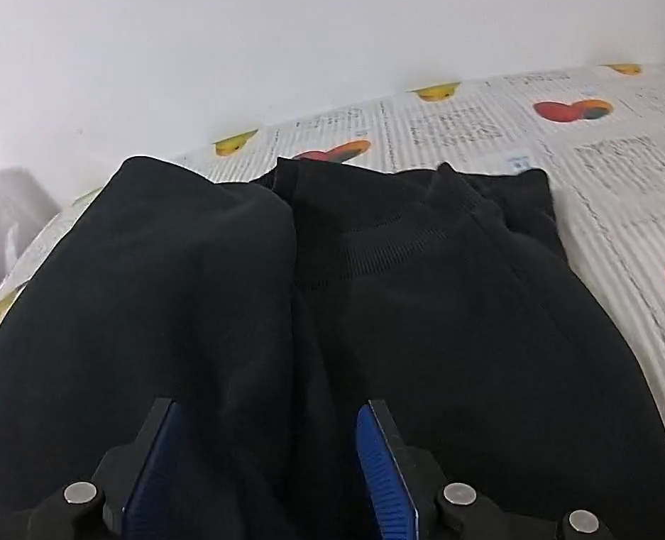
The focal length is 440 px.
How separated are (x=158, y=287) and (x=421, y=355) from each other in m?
0.123

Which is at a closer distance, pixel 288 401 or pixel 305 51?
pixel 288 401

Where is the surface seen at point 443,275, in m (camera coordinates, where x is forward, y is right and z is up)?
(0.201, 0.052, -0.002)

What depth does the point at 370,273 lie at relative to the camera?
0.214 m

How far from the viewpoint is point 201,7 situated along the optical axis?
0.423 meters

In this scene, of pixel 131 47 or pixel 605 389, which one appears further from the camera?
pixel 131 47

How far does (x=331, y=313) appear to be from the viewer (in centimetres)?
20.0

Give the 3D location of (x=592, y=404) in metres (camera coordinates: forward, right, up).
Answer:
(0.138, 0.099, -0.047)

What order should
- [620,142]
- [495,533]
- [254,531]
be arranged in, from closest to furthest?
[495,533] → [254,531] → [620,142]

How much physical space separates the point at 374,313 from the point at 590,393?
0.100 metres

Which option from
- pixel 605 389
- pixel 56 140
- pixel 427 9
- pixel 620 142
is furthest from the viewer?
pixel 56 140

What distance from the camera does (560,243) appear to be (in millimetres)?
212

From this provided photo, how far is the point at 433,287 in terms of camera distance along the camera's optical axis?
0.649 ft

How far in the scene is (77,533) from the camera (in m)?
0.056

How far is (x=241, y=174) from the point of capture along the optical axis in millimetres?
432

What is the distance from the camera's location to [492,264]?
195 millimetres

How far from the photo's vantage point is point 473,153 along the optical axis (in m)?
0.329

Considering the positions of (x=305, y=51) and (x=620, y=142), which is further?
(x=305, y=51)

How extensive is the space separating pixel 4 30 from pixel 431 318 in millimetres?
645

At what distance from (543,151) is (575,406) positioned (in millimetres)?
230

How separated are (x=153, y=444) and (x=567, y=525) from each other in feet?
0.300

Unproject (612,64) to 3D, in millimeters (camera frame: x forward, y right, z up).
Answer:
(411, 349, 250)

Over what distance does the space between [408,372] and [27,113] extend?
2.088 ft
